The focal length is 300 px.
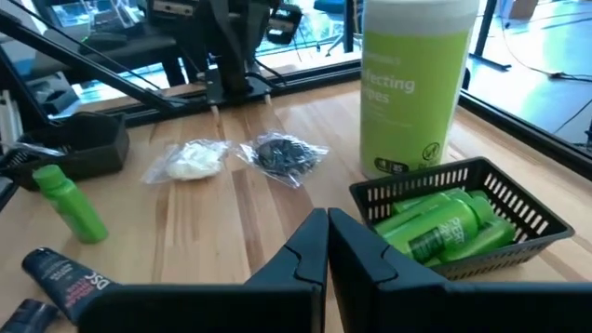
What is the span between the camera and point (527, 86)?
7.604 ft

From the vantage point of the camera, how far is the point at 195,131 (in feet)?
1.782

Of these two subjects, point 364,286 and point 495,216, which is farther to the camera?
point 495,216

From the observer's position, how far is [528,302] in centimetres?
3.4

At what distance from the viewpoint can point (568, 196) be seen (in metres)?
0.334

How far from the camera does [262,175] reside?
1.383 feet

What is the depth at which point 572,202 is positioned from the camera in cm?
32.5

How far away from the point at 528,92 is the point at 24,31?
283.1 cm

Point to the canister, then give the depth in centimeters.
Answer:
(414,83), 28.4 centimeters

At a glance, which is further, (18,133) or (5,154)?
(18,133)

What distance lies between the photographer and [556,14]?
145.12 inches

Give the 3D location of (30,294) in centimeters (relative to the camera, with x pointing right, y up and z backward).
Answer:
(-26.6, -12.8, -30.4)

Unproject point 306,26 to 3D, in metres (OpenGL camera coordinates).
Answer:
(0.122, 1.590, -3.403)

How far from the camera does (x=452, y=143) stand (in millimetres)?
438

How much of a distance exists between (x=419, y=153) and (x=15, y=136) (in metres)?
0.598

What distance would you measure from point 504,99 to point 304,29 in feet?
7.136

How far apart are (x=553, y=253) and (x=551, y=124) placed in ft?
7.016
